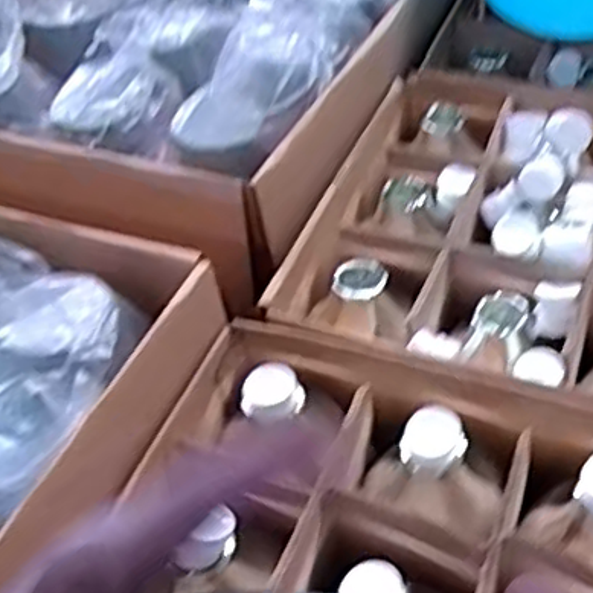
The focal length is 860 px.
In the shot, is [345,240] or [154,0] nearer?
[345,240]

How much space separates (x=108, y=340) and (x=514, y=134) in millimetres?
528

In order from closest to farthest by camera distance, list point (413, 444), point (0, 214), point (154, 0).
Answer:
1. point (413, 444)
2. point (0, 214)
3. point (154, 0)

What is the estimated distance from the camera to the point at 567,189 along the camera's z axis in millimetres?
886

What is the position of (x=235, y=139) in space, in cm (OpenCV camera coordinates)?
(-6.0, -16.1, 92.0)

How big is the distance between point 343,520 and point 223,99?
18.06 inches

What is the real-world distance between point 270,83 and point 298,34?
0.059 metres

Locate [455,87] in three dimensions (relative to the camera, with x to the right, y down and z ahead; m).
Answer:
(0.203, -0.263, 1.098)

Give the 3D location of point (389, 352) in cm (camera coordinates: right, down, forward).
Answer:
(8.6, 5.2, 78.7)

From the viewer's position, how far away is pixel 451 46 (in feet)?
3.872

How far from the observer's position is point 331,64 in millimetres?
986

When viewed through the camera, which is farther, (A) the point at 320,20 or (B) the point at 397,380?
(A) the point at 320,20

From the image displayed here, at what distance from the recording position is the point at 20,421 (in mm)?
720

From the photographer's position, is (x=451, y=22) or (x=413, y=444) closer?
(x=413, y=444)

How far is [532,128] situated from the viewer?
98.8cm

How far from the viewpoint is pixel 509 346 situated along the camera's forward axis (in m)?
0.773

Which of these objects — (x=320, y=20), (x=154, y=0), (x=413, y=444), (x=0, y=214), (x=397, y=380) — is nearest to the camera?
(x=413, y=444)

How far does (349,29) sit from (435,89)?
5.19 inches

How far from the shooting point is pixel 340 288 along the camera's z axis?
2.839 ft

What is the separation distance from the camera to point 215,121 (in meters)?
0.914

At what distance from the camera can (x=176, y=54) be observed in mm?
1047

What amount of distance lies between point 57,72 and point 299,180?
36.7 centimetres

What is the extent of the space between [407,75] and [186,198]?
32.3 cm
